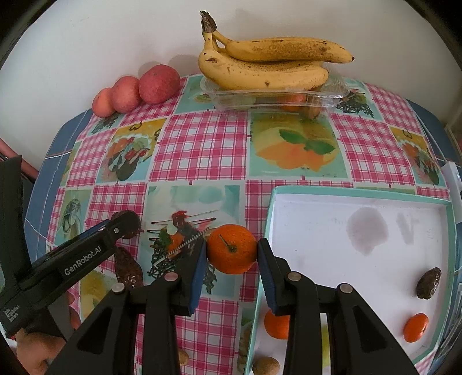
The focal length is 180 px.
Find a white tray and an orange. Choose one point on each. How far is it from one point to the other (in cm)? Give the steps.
White tray: pixel (326, 231), depth: about 15.4 cm
Orange: pixel (231, 246), depth: about 11.0 cm
Gap across the image: about 9.4 cm
Depth gap = 15.4 - 11.0 = 4.4 cm
Total distance = sqrt(gap across the image^2 + depth gap^2) = sqrt(9.4^2 + 4.4^2) = 10.4 cm
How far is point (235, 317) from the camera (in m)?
0.144
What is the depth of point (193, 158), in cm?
20.7
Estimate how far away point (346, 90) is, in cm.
14.8
